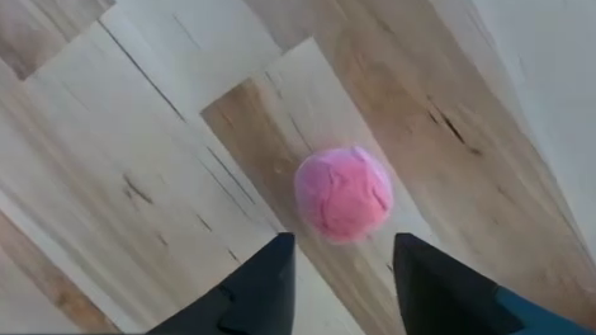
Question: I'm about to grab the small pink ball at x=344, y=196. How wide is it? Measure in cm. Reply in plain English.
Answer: From the image, the width of the small pink ball at x=344, y=196 is estimated at 3.0 cm.

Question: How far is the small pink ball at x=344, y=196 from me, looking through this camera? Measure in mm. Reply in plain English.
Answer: The z-distance from the camera to the small pink ball at x=344, y=196 is 121 mm.

